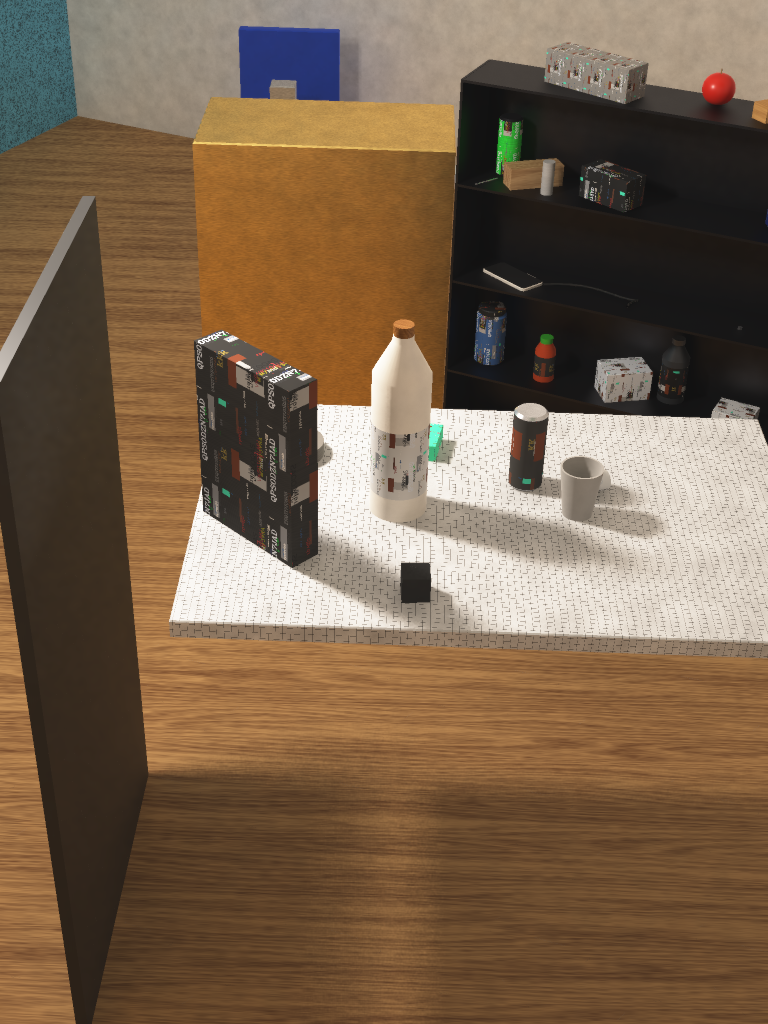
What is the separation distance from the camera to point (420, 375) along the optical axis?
2.057 meters

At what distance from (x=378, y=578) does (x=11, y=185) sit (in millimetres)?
4122

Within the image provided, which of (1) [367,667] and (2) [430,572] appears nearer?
(2) [430,572]

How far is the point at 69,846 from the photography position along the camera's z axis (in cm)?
226.1

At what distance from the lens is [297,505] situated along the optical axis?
79.69 inches

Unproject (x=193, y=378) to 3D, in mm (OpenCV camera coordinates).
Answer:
(-582, -408, 4400)

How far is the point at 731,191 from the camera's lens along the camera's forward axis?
3.137 m

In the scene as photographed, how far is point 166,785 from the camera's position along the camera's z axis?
9.725ft

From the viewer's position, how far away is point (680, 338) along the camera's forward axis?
3.310 meters

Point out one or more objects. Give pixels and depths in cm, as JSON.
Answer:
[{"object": "box", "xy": [258, 446], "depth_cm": 201.5}, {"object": "bottle", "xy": [400, 429], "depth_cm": 208.9}]

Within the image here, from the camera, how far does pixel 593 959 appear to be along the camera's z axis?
2625mm

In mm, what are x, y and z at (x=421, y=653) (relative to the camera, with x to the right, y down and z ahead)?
(87, 328, 3337)

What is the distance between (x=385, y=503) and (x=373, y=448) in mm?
89

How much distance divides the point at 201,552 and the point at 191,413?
2170 mm

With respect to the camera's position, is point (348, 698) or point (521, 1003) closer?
point (521, 1003)

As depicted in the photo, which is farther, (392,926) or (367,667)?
(367,667)

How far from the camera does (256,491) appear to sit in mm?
2063

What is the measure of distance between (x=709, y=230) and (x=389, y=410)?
4.150 feet
